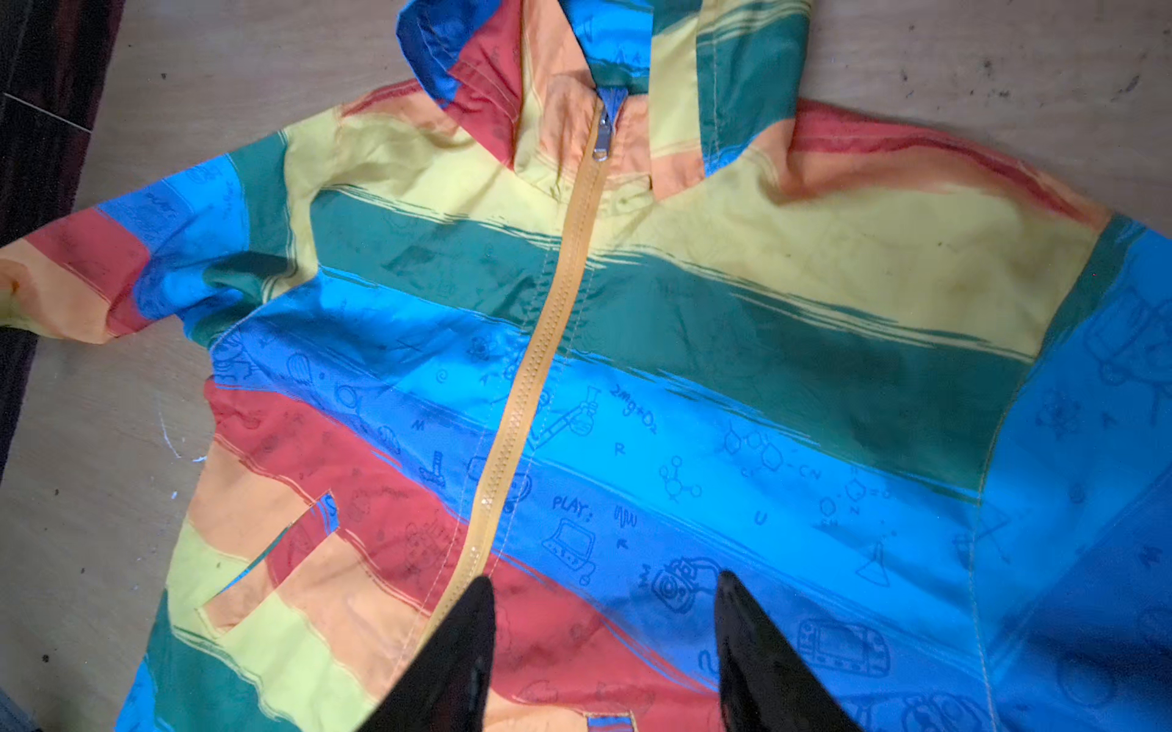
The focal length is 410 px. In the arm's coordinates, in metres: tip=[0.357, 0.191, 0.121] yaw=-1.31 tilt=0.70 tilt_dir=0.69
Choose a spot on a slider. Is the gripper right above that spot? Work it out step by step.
Slider: pixel (600, 136)
Going straight down, the gripper lands at: (664, 515)
Gap right in the image ≈ -0.030 m
Gap up in the image ≈ 0.188 m
Image right, in the arm's axes = (cos(yaw), sin(yaw)) = (cos(-1.31), sin(-1.31)) = (0.258, -0.966)
Image up, in the arm's axes = (-sin(yaw), cos(yaw)) = (0.966, 0.258)
Move = gap right × image right + gap up × image up = -0.030 × (0.258, -0.966) + 0.188 × (0.966, 0.258) = (0.174, 0.077) m
Goal = tip + move = (0.357, 0.191) + (0.174, 0.077) = (0.531, 0.268) m
Length of the move = √(0.174² + 0.077²) = 0.190 m
Lined up (within 0.02 m)? 0.190 ≥ 0.02, so no
